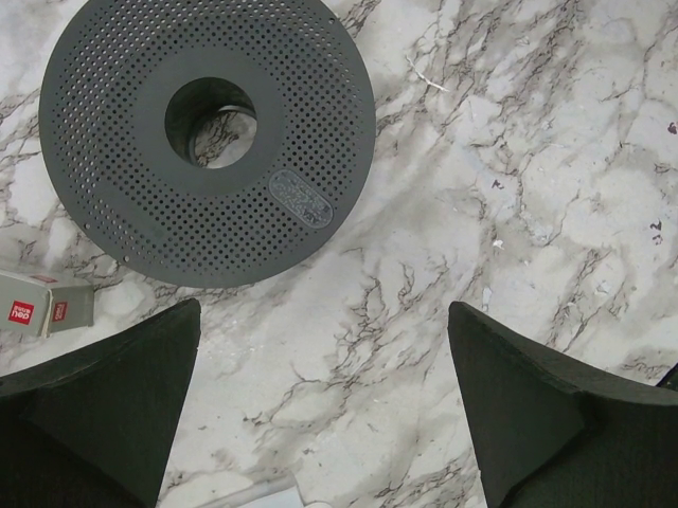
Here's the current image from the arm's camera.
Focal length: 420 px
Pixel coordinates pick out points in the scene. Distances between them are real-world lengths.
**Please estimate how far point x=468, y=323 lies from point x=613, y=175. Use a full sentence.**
Point x=613, y=175 lies at a distance from point x=468, y=323 of about 286 mm.

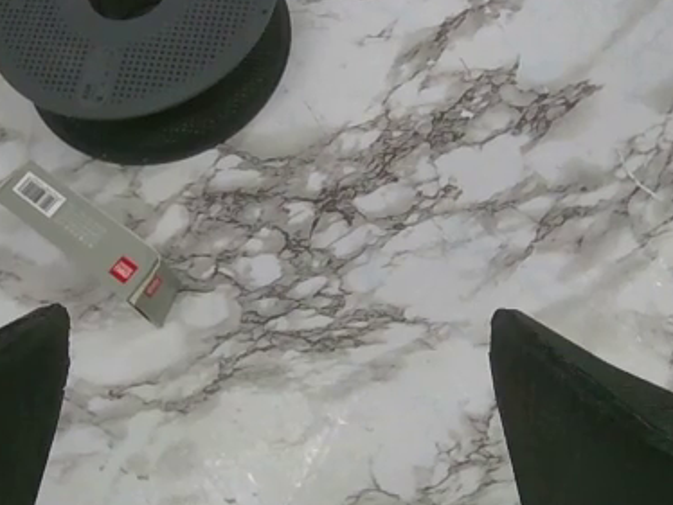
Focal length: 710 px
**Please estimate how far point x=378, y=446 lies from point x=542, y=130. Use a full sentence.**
Point x=542, y=130 lies at a distance from point x=378, y=446 of about 232 mm.

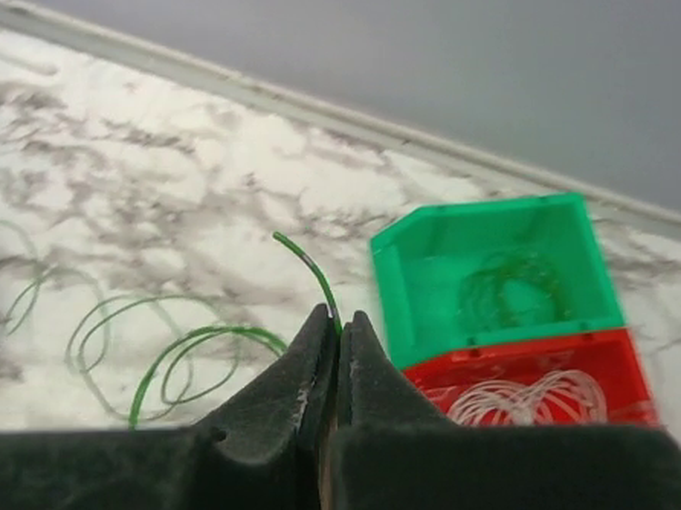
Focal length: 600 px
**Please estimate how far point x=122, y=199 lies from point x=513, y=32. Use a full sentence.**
Point x=513, y=32 lies at a distance from point x=122, y=199 of about 383 mm.

